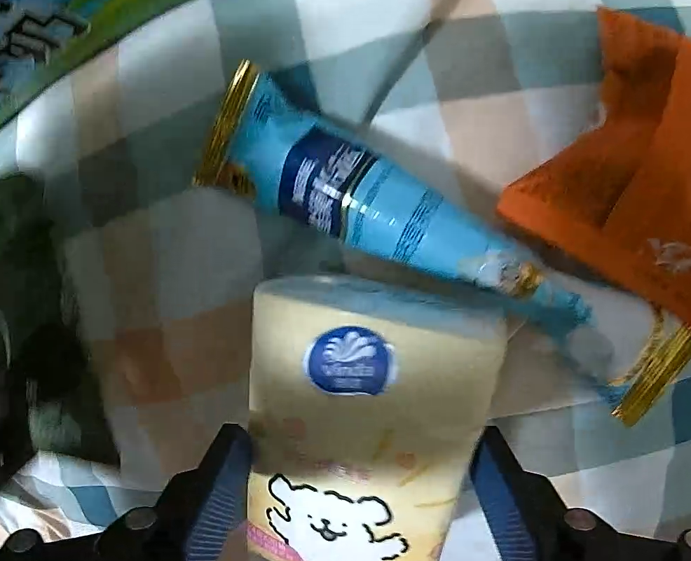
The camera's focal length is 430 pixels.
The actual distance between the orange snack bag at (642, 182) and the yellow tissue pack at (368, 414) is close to 8.7 centimeters.
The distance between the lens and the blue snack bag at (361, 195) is 10.0 centimeters.
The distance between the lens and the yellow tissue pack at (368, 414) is 9.2 centimeters.
